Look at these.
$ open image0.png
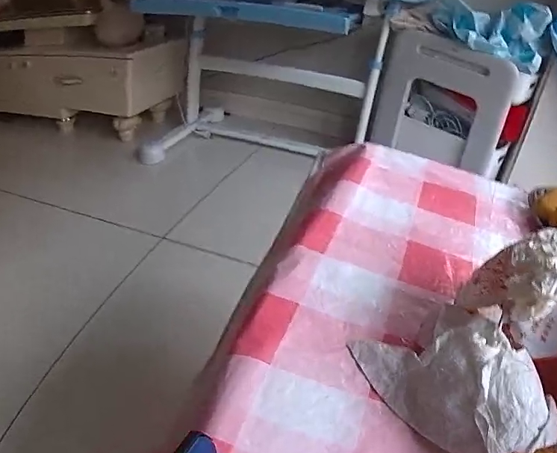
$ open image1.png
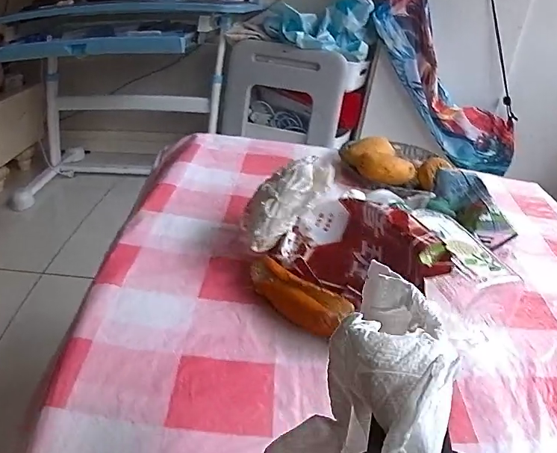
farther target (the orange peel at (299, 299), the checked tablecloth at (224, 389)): the orange peel
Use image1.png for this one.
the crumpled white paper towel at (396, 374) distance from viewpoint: 99 mm
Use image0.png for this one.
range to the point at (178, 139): 1474 mm
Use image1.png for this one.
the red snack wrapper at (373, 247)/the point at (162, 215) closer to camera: the red snack wrapper at (373, 247)
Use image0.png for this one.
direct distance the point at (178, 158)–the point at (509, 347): 1295 mm
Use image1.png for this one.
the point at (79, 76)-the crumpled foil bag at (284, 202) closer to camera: the crumpled foil bag at (284, 202)
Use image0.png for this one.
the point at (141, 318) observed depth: 861 mm
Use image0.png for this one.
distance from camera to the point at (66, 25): 1358 mm
